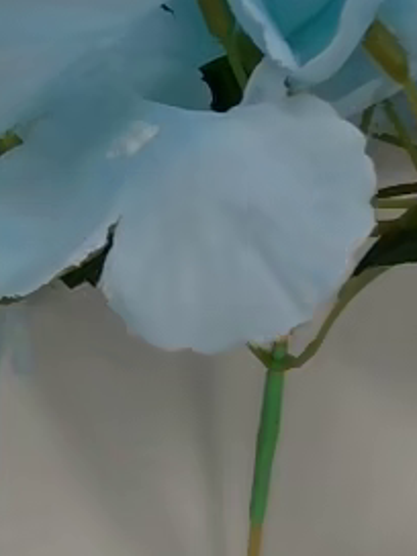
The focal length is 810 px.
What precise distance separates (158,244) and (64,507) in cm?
15.3

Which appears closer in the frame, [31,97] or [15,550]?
[31,97]

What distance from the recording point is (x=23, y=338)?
207mm

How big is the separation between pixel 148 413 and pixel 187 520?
3.1 centimetres

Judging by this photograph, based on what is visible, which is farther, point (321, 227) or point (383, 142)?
point (383, 142)

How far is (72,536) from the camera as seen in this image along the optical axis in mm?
218

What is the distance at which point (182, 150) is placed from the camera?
0.087 metres

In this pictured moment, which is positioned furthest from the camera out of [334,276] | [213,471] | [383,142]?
[213,471]

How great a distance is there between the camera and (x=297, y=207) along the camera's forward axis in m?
0.082

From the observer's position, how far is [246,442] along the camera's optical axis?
0.201 m

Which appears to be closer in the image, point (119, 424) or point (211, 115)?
point (211, 115)

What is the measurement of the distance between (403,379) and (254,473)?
45 mm

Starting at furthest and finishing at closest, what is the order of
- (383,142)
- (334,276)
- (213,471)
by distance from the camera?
(213,471) > (383,142) > (334,276)

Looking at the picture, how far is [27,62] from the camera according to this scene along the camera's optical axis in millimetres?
90

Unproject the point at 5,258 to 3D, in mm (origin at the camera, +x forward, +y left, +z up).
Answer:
(90, 23, 2)

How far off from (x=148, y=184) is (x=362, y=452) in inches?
5.06

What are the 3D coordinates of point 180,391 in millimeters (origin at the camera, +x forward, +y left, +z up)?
(201, 7, -29)

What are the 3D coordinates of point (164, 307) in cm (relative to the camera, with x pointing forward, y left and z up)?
(8.1, 0.4, -0.3)

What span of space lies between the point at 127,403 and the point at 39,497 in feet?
0.130

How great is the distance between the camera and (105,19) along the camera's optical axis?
88mm

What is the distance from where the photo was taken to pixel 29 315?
205mm

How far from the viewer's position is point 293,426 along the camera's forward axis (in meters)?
0.197

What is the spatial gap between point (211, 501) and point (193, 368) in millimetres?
36
